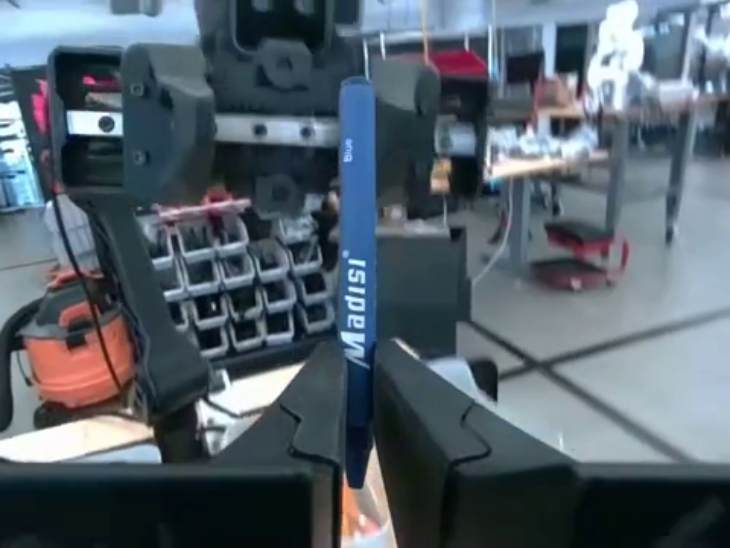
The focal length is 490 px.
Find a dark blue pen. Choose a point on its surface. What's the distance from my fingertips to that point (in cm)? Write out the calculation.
Where the fingertips would meet: at (353, 361), depth ≈ 10.9 cm
Dark blue pen: at (353, 289), depth ≈ 10.1 cm
Forward = object depth - fingertip depth = 10.1 - 10.9 = -0.8 cm
Right of the fingertips ≈ -0.1 cm
Down from the fingertips ≈ -1.6 cm
Straight-line distance = √(forward² + right² + down²) = √((-0.8)² + (-0.1)² + (-1.6)²) = 1.8 cm
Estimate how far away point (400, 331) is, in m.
2.050
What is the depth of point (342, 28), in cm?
22.3
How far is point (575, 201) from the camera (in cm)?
389.6
